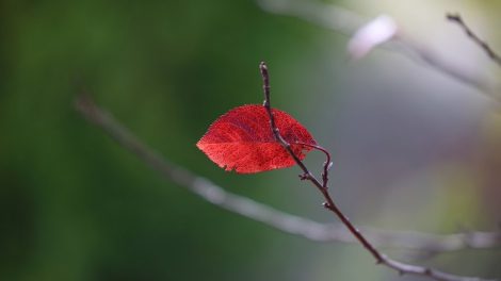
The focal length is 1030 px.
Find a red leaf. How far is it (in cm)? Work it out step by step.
Position in the image: (254, 139)
Opposite edges: (196, 144), (313, 139)
Span in pixels = √((313 − 196)² + (144 − 139)²) = 117 px
Actual span ≈ 4.8 cm
Depth = focal length × actual span ÷ span in pixels = 1030 × 4.8 ÷ 117 = 42.3 cm
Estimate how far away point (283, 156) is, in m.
0.423
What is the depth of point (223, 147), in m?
0.421
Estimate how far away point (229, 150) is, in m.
0.422
